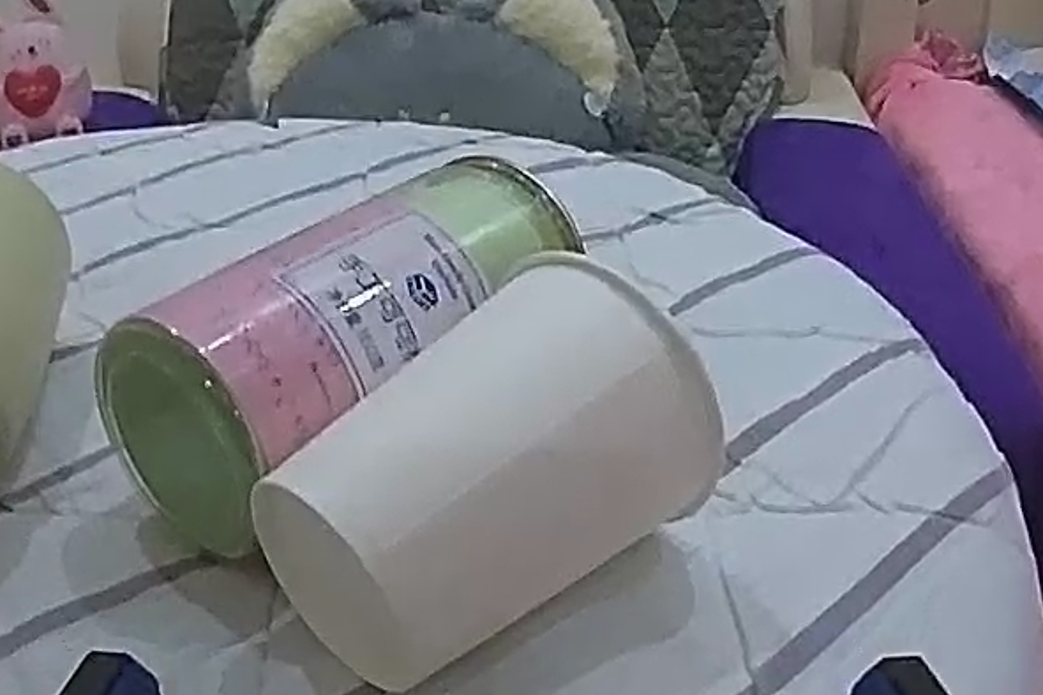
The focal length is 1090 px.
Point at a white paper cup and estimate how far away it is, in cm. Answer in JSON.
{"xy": [563, 418], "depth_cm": 21.9}
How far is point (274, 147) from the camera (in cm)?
52.5
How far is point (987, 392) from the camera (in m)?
0.622
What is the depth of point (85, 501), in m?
0.286
